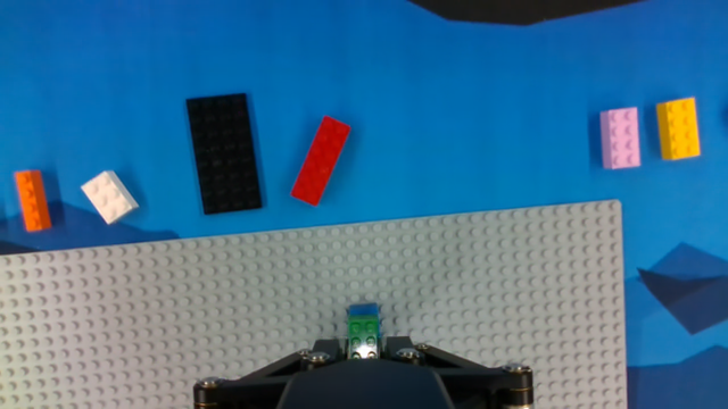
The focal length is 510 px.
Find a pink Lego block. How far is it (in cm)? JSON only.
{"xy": [620, 139], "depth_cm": 28.3}
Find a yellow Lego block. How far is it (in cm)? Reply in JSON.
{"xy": [677, 128], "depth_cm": 28.4}
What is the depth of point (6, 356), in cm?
28.9
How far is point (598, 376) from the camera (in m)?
0.304
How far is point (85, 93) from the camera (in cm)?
27.7
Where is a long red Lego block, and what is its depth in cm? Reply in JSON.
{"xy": [321, 161], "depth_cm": 27.7}
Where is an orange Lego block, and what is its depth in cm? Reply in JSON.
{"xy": [32, 199], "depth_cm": 27.1}
